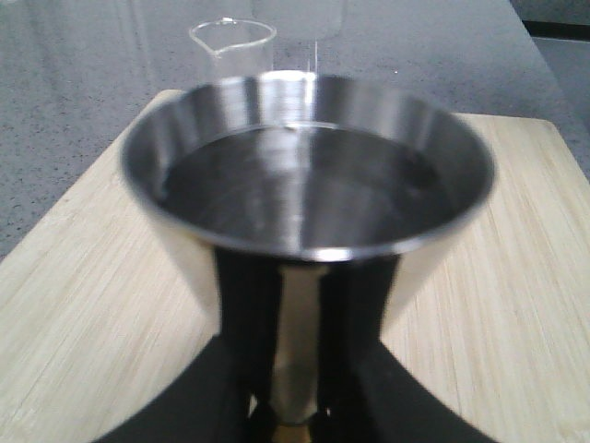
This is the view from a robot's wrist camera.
I'd like the distance from the camera to pixel (41, 163). Round it. Tell me briefly.
Pixel (41, 163) lies at roughly 30 centimetres from the camera.
Pixel (245, 293) vs pixel (246, 203), which is nearer the lens? Tell me briefly.
Measured from the camera, the closer of pixel (245, 293) and pixel (246, 203) is pixel (245, 293).
the depth at pixel (437, 176)? Round it. Tell me briefly.
Pixel (437, 176) sits 7 centimetres from the camera.
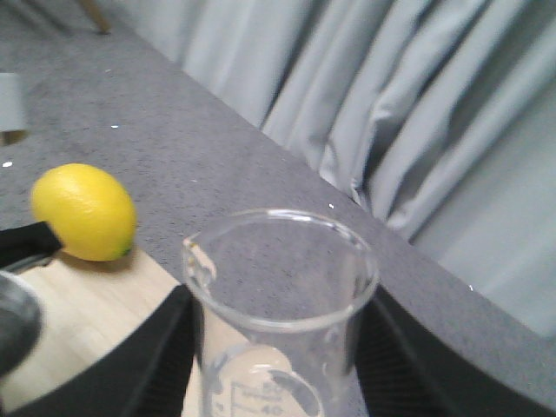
I'd like the distance from the camera to pixel (218, 185). Round it. Tell me briefly.
Pixel (218, 185) lies at roughly 52 centimetres from the camera.
Pixel (204, 233) vs pixel (155, 382), which is nearer the lens? Tell me briefly.
Measured from the camera, the closer of pixel (204, 233) and pixel (155, 382) is pixel (155, 382).
the depth at pixel (234, 60)? Round it. Tell me briefly.
Pixel (234, 60) sits 67 centimetres from the camera.
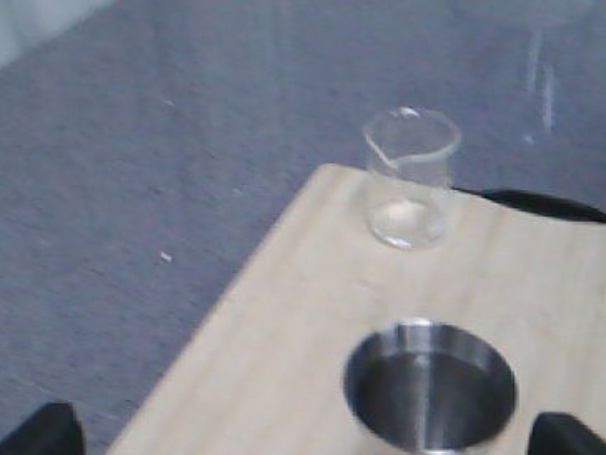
I'd like the distance from the camera to pixel (575, 204). Round it. Tell me briefly.
Pixel (575, 204) lies at roughly 50 centimetres from the camera.
Pixel (553, 439) vs pixel (516, 215), which is nearer the lens? Tell me briefly.
Measured from the camera, the closer of pixel (553, 439) and pixel (516, 215) is pixel (553, 439).
the depth at pixel (395, 235)? Round it. Tell me briefly.
Pixel (395, 235) sits 46 centimetres from the camera.
